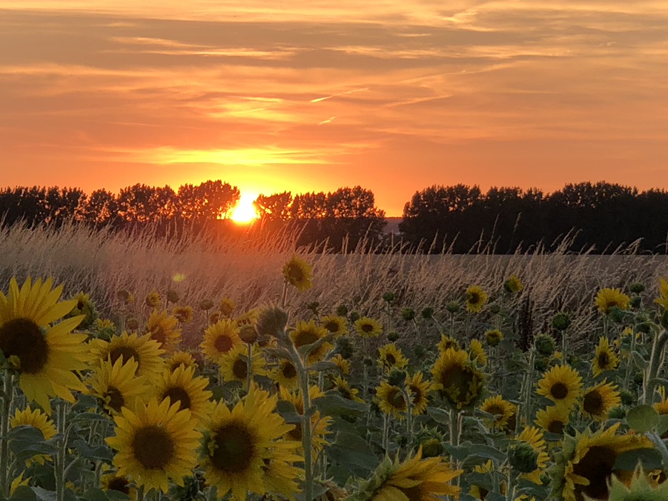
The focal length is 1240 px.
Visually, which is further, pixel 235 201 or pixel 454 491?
pixel 235 201

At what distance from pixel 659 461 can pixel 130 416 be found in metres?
1.26

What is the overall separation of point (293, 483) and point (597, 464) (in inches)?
28.5

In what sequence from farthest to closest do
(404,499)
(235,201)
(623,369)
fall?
(235,201) → (623,369) → (404,499)

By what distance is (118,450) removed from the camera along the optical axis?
2.92 meters

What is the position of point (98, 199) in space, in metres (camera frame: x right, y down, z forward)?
(-8.53, -1.83, 44.39)

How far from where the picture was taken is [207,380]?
3688mm

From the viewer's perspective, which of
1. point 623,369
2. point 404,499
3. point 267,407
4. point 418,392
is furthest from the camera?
point 623,369

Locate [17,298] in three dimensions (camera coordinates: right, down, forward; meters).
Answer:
(-0.79, 0.12, 3.06)

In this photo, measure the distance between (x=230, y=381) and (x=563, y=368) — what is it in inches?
59.8

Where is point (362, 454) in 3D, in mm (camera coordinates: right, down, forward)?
(64, 470, 2883)

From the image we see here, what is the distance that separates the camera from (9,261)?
15480 mm

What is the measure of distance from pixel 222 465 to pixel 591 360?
5.14 meters

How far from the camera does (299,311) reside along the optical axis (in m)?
11.5

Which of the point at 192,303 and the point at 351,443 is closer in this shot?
the point at 351,443

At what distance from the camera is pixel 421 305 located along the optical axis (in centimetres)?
1178

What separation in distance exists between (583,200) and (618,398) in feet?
166

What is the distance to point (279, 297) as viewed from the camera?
41.8 ft

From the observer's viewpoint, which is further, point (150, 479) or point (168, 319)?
point (168, 319)

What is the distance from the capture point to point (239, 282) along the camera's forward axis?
14208mm

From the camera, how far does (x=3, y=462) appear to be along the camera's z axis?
2867mm

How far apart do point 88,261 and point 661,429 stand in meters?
13.9

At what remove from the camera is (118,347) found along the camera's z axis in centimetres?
385
